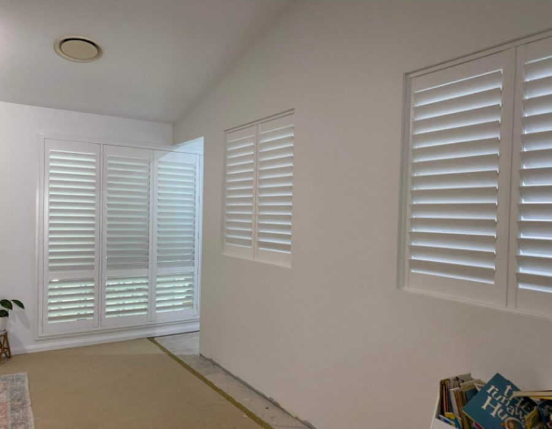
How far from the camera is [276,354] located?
9.57 feet

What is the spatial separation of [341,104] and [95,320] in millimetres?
3135

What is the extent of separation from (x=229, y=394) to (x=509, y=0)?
2807mm

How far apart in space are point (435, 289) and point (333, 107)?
3.80 ft

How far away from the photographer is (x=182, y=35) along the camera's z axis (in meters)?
2.93

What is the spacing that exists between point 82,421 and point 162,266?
195 centimetres

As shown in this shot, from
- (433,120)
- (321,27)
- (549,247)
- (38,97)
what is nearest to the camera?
(549,247)

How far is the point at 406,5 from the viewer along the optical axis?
2066 millimetres

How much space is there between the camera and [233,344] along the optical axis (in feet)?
11.2

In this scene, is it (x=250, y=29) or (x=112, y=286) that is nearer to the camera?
(x=250, y=29)

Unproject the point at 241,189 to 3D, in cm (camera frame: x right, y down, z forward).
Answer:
(-27, -19, 338)

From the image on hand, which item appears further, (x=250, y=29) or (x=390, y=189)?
(x=250, y=29)

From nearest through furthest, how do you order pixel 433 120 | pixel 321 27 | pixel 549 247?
pixel 549 247
pixel 433 120
pixel 321 27

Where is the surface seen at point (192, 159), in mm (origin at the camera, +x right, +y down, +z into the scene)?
(-895, -587, 4625)

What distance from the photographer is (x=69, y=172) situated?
3.96 meters

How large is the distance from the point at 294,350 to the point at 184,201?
235cm

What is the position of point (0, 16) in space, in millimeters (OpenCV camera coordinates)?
(-1634, -1175, 2568)

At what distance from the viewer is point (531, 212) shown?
63.6 inches

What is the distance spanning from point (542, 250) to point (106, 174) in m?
3.68

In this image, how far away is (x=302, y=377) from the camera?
2.67 meters

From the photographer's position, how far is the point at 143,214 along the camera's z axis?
14.3 ft

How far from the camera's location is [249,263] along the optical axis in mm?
3221

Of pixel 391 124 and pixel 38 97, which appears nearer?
pixel 391 124
